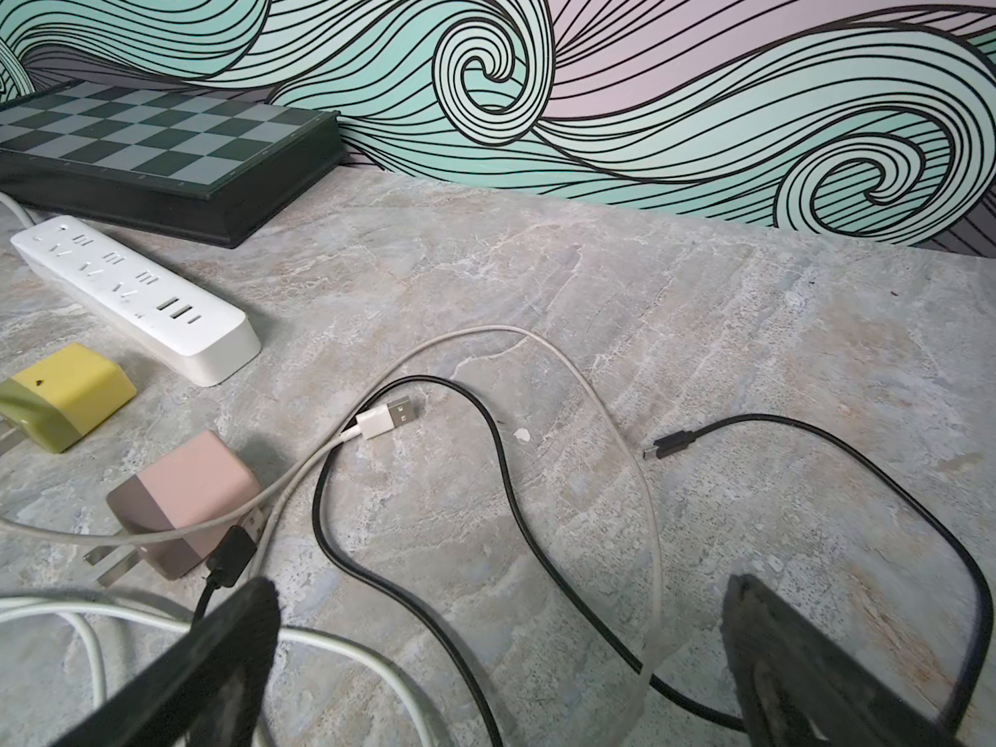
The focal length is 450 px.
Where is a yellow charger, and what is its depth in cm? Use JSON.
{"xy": [60, 393], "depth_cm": 23.0}
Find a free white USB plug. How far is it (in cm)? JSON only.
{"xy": [386, 421], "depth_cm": 23.5}
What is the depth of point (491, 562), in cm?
19.4
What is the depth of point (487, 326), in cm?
28.9
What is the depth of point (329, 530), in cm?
20.4
